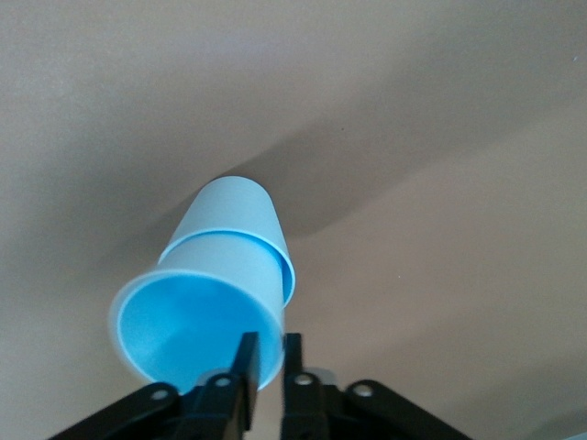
Say whether the spot at (309,299) sits closer to the lens than the spot at (73,26) does.
1: Yes
2: No
2: No
Given the spot at (169,361) and the spot at (543,41), return the one farther from the camera.
1: the spot at (169,361)
2: the spot at (543,41)
2: the spot at (543,41)
Estimate the camera's range to the spot at (446,194).
1: 539 mm
2: 271 mm
2: 271 mm
What is the depth value of the spot at (324,19)?
1: 79 mm
2: 126 mm
3: 50 mm
4: 199 mm
4: 199 mm
camera to the spot at (113,113) distance pls
1: 137 mm
2: 216 mm
2: 216 mm
Can you measure the spot at (113,113) to the spot at (73,26)?
1: 10 mm
2: 5 mm
3: 48 mm
4: 22 mm
3: 48 mm
If I drew a straight line from the spot at (543,41) to the spot at (324,19), how long would it be?
1: 75 mm
2: 136 mm
2: 136 mm
